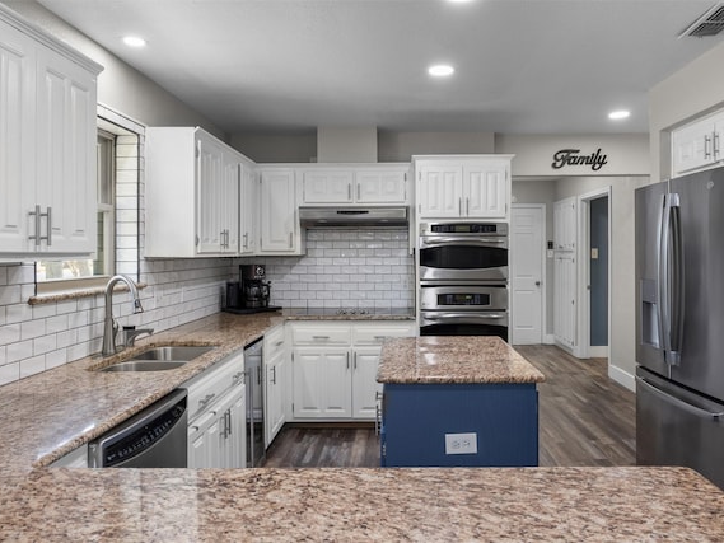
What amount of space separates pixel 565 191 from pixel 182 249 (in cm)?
584

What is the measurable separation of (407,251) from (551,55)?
2.26 metres

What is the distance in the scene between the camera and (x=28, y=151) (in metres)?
1.81

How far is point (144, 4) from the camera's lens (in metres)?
2.54

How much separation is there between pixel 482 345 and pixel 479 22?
165cm

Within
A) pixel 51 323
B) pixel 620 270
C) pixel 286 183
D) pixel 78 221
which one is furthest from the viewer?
pixel 620 270

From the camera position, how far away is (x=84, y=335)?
276cm

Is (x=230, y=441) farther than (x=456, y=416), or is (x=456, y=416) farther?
(x=230, y=441)

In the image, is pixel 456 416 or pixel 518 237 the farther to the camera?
pixel 518 237

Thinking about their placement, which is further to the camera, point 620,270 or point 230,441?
point 620,270

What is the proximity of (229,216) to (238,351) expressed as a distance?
127 cm

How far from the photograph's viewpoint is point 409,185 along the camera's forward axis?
15.2 ft

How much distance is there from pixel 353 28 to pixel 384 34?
185 millimetres

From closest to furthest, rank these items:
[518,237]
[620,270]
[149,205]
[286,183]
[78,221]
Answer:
1. [78,221]
2. [149,205]
3. [286,183]
4. [620,270]
5. [518,237]

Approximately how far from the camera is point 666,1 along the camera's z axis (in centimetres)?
247

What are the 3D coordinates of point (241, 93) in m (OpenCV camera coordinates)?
(-0.85, -1.26, 3.89)

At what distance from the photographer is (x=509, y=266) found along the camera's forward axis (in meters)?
4.37

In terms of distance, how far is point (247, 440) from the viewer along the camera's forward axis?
10.5ft

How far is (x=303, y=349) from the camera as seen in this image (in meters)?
4.35

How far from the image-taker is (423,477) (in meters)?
1.12

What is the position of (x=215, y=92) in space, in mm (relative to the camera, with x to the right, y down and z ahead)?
(-1023, -1257, 3856)

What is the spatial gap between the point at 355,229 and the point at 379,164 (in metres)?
0.69

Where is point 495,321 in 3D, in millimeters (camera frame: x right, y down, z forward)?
(1075, 399, 4357)
